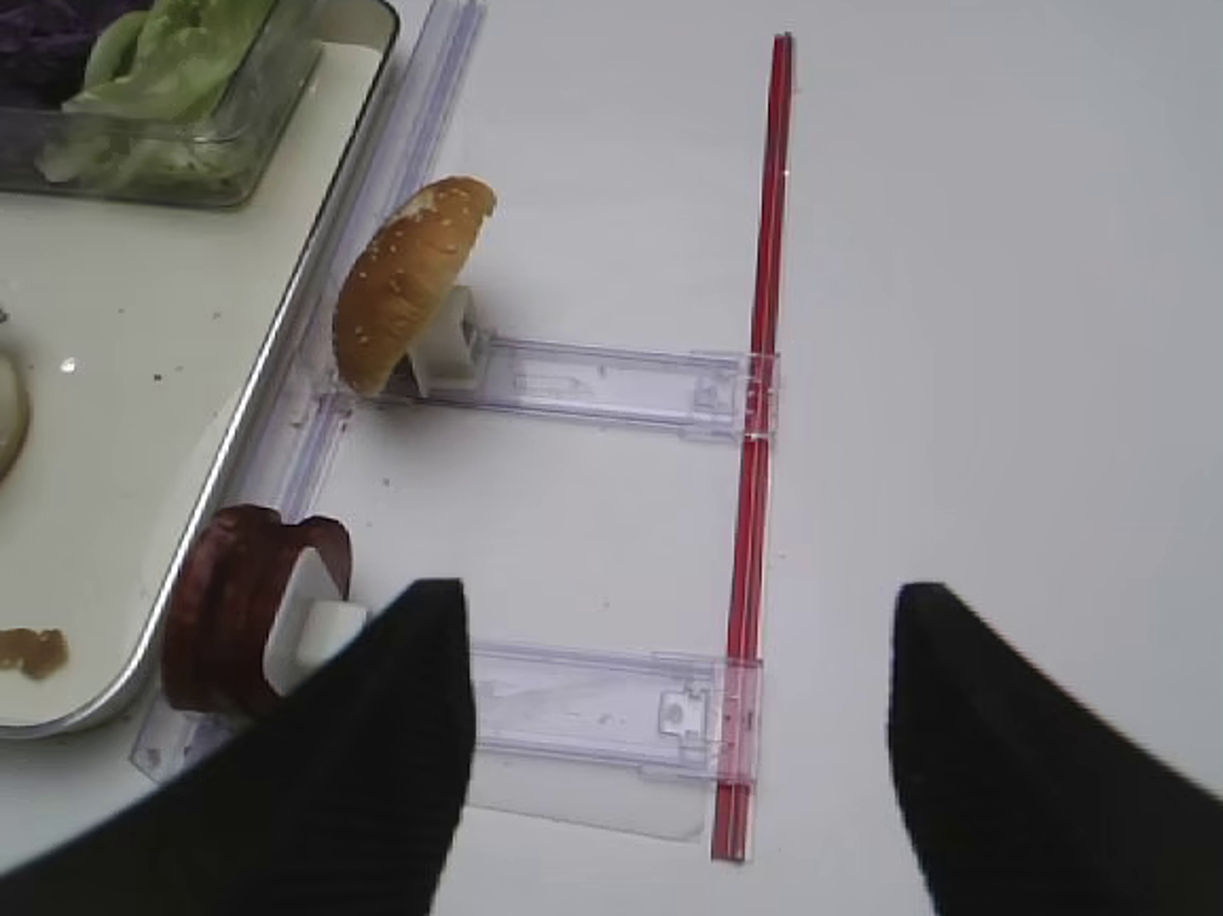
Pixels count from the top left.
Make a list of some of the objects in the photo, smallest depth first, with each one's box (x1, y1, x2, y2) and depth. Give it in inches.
brown round object: [163, 506, 351, 717], 11.7 in
red strip: [711, 34, 793, 863], 12.6 in
bread bun: [332, 178, 497, 396], 13.4 in

